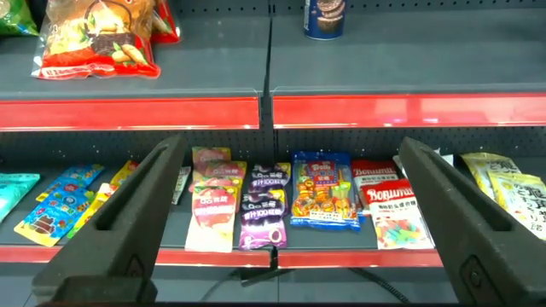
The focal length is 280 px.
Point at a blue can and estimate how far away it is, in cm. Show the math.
Location: (330, 24)
Edges: (304, 20), (344, 20)
Span in pixels = 344 − 304 = 40 px
Physical span ≈ 6.2 cm
Depth = focal length × physical span ÷ span in pixels = 280 × 6.2 ÷ 40 = 43.4 cm
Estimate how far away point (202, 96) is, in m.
0.344
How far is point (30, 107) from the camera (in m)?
0.373
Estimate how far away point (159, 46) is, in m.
0.467
